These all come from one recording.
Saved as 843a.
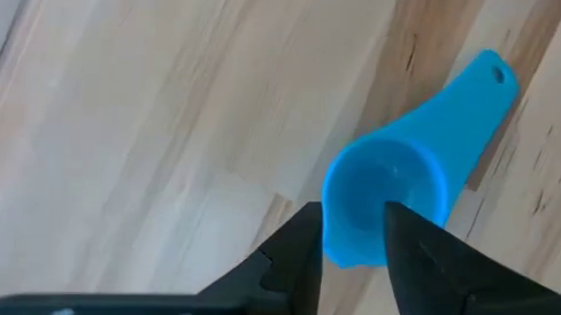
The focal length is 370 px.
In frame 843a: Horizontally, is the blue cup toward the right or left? Right
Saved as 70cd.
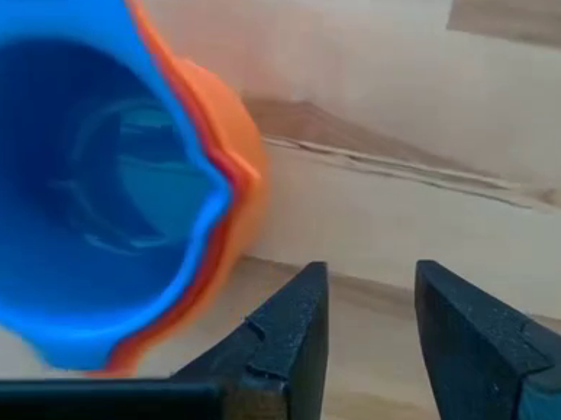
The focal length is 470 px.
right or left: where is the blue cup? Left
